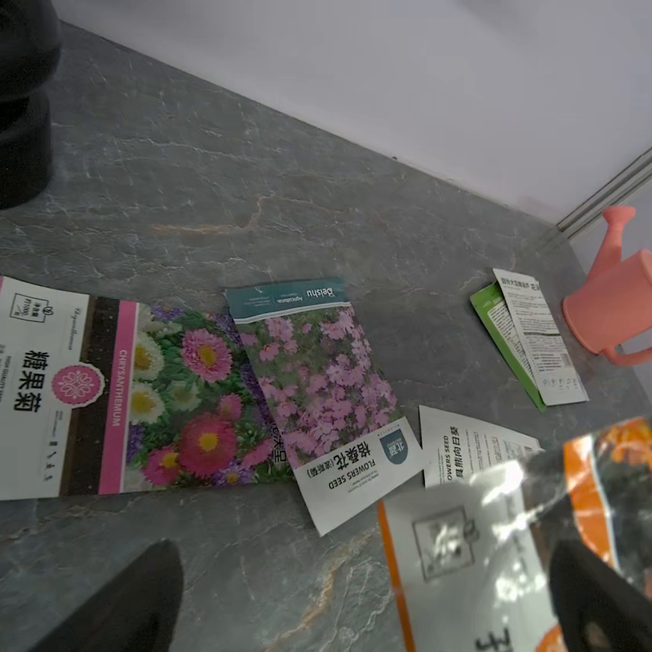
With x increasing toward the image's left edge, which of the mixed-flower packet located at (98, 391) or the orange-flower seed packet located at (638, 513) has the larger x? the mixed-flower packet
If someone said the orange-flower seed packet located at (638, 513) is nearer the camera than the pink-flower packet located at (320, 386), would they be right or wrong? right
Does a band rising from the image's bottom edge touch the orange-flower seed packet located at (638, 513) before it touches the mixed-flower packet located at (98, 391)? yes
If the mixed-flower packet located at (98, 391) slid straight toward the gripper, which way would it move across this image, left or right? right
In pixel coordinates where y counts downward from the top row, which of the orange-flower seed packet located at (638, 513) or the pink-flower packet located at (320, 386) has the smaller y value? the pink-flower packet
If this image were shown on a transparent display and viewed from its front, is the orange-flower seed packet located at (638, 513) to the right or left of the pink-flower packet located at (320, 386)? right
